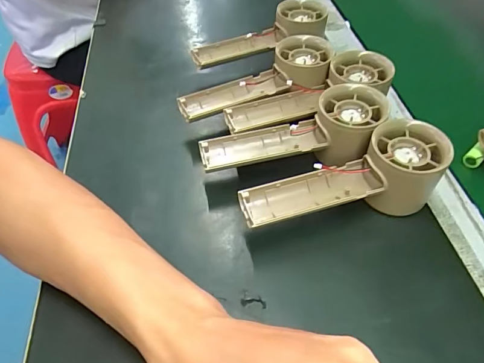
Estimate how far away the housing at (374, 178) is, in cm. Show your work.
Edges: (251, 228), (445, 135)
Real span ≈ 16.7 cm
Span in the image = √((445 - 251)² + (228 - 135)²) = 215 px
Focal length ≈ 370 px
Distance = focal length · real span / span in the image = 370 · 16.7 / 215 = 28.7 cm
